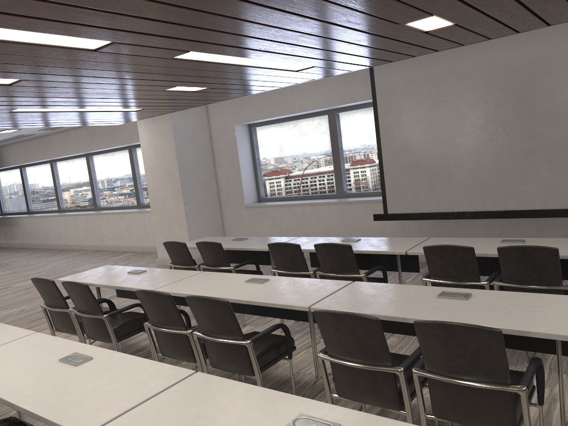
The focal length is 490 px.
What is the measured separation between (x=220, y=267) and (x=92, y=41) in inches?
114

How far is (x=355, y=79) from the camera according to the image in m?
7.05

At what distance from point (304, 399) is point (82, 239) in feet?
37.4

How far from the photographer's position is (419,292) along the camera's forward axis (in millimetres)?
3051

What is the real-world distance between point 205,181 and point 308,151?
196 cm

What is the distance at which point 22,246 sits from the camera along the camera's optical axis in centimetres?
1406

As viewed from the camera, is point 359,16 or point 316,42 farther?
point 316,42

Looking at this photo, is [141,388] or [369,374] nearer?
[141,388]

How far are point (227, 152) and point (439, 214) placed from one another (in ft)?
13.6

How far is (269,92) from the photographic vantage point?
7993mm

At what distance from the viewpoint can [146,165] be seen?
8.80 m

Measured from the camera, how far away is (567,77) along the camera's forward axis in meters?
4.97

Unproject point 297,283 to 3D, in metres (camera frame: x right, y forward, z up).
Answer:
(0.10, 3.61, -0.52)

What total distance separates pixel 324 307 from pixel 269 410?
1.19 meters

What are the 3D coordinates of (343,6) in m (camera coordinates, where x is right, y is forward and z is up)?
(0.32, 2.62, 1.10)

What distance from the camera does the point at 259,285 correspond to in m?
3.70

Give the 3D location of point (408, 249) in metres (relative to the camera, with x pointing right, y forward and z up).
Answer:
(1.08, 4.28, -0.32)

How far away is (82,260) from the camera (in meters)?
10.6

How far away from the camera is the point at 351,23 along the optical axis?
2978mm

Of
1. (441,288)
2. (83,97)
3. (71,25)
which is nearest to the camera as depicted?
(71,25)

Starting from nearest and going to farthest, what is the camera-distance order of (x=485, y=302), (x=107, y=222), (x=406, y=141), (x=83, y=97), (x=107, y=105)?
(x=485, y=302), (x=83, y=97), (x=107, y=105), (x=406, y=141), (x=107, y=222)

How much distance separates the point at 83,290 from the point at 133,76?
5.66 feet

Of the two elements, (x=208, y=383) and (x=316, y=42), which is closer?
(x=208, y=383)
